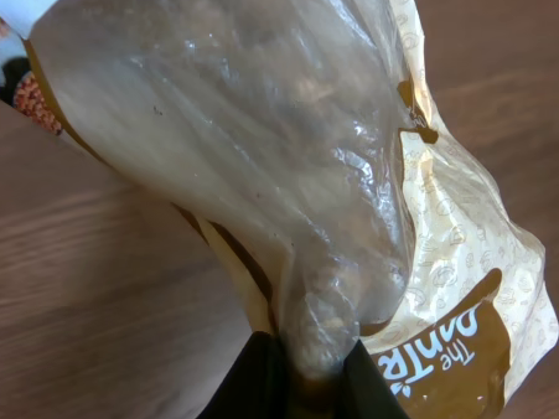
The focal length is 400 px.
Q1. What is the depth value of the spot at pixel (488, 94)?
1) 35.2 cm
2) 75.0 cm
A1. 1

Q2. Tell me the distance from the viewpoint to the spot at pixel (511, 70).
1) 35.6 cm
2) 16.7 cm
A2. 1

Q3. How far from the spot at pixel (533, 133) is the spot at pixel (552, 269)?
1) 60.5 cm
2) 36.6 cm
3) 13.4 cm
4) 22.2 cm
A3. 3

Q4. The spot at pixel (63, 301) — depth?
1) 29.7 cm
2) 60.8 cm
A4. 1

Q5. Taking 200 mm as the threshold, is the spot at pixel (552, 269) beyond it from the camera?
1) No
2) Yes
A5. 2

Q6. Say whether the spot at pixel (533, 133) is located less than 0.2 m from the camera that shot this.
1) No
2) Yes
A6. 1

